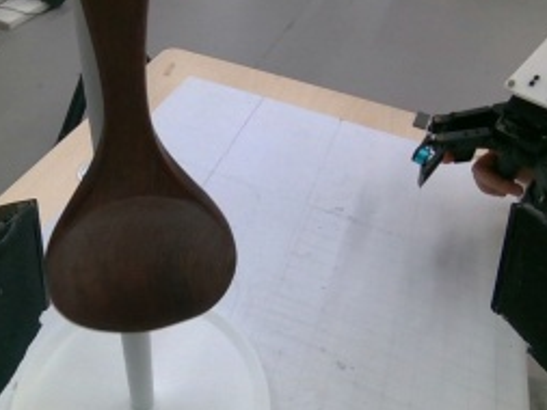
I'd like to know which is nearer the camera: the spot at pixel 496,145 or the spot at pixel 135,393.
The spot at pixel 135,393

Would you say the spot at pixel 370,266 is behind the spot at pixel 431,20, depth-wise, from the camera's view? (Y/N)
N

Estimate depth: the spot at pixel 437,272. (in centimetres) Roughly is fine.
53 cm

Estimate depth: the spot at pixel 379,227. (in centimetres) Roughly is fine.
57 cm

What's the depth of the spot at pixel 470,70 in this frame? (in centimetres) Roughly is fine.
220 cm

